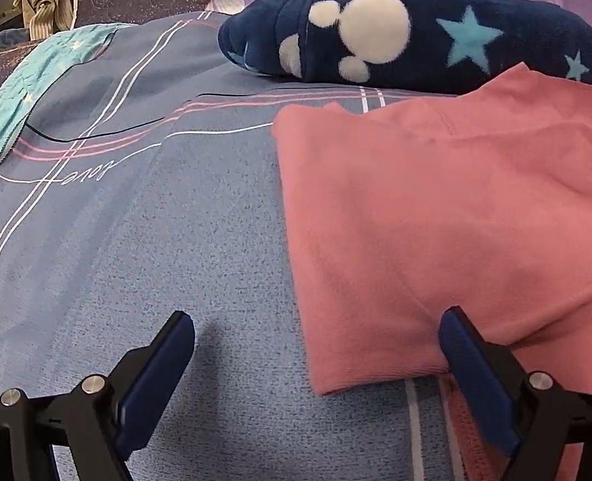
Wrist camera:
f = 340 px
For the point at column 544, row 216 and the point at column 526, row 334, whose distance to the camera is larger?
the point at column 544, row 216
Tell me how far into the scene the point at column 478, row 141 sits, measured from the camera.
172 mm
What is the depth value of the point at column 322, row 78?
285 mm
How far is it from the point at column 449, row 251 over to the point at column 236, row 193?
111 mm
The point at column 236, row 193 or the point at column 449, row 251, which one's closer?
the point at column 449, row 251
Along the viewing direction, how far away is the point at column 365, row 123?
176 mm
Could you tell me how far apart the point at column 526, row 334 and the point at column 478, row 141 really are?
119 mm
